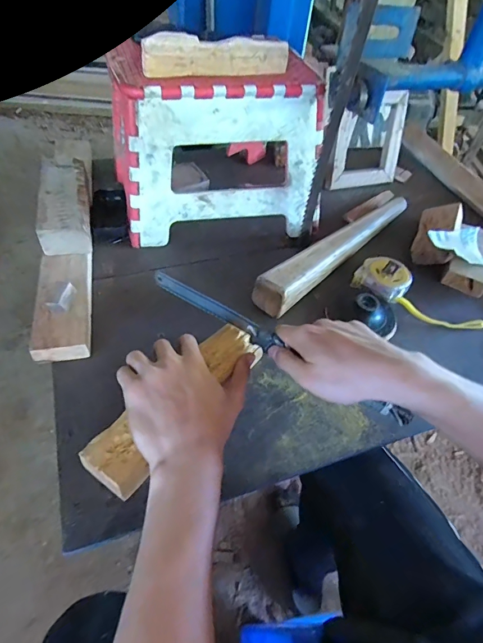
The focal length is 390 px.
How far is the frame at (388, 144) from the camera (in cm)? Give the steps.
Edge pixels: (407, 91), (327, 189)
True span ≈ 22.8 cm
Span in the image = √((407 - 327)² + (189 - 91)²) = 127 px
Distance from the camera = focal length · true span / span in the image = 390 · 22.8 / 127 = 70.0 cm
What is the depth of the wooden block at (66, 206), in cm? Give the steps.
Edge pixels: (73, 159), (74, 254)
True span ≈ 13.5 cm
Span in the image = √((74 - 73)² + (254 - 159)²) = 95 px
Distance from the camera = focal length · true span / span in the image = 390 · 13.5 / 95 = 55.4 cm
